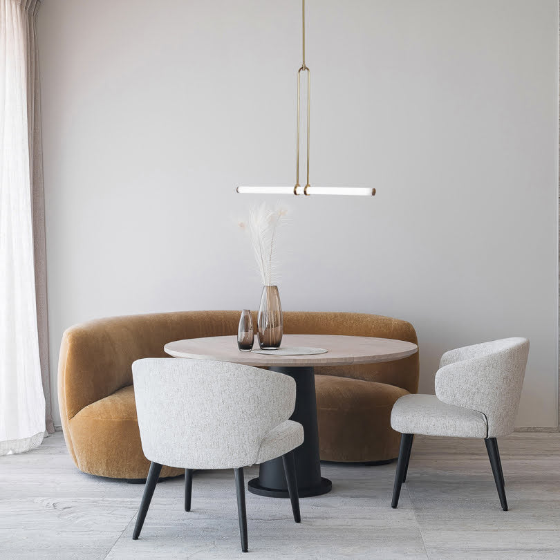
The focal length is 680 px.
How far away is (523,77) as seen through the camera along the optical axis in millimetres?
4434

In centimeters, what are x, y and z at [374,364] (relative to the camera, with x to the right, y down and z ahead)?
(57, 51, 408)

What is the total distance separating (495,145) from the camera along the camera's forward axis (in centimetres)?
446

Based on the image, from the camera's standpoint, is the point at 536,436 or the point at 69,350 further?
the point at 536,436

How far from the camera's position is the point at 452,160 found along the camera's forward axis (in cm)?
446

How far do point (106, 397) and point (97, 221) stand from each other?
147cm

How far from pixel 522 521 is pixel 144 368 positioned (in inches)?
65.4

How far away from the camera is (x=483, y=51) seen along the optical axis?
14.5 ft

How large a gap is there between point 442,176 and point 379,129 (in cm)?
52

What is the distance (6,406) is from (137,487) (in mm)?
1127

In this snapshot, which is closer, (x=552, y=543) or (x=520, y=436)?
(x=552, y=543)

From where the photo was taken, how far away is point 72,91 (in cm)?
448

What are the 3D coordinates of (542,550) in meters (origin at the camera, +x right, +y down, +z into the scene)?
(0.96, 0.99, 2.48)

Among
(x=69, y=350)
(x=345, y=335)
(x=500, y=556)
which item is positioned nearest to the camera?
(x=500, y=556)

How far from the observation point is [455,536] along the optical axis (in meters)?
2.61

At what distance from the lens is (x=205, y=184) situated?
4.51 metres

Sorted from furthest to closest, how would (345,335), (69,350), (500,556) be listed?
(345,335)
(69,350)
(500,556)

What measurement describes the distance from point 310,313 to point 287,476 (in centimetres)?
166

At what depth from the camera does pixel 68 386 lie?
3418mm

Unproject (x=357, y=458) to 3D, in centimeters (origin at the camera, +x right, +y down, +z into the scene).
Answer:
(42, 96, 364)

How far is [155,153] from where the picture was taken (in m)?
4.51

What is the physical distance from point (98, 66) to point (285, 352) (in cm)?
263

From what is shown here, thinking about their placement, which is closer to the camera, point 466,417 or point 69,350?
point 466,417
